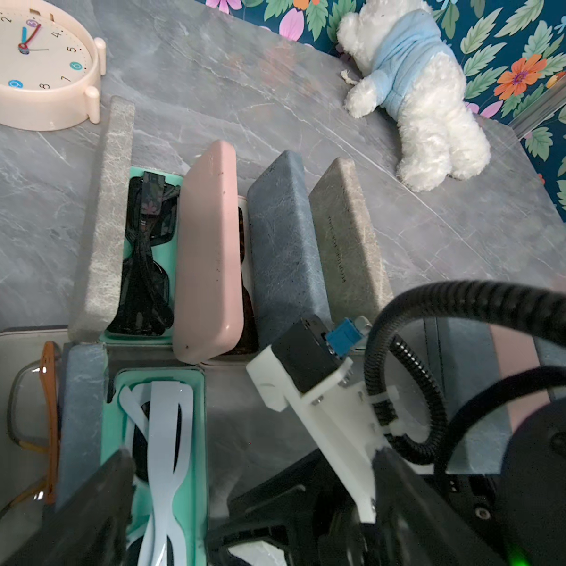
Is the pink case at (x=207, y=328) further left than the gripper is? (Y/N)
Y
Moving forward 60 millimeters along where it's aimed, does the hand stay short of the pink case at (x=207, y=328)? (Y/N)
Y
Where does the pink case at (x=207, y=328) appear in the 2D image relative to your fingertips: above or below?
above
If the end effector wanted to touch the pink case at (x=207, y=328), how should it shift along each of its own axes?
left: 35 millimeters; down: 29 millimeters; forward: 108 millimeters
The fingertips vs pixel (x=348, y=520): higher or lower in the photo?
higher
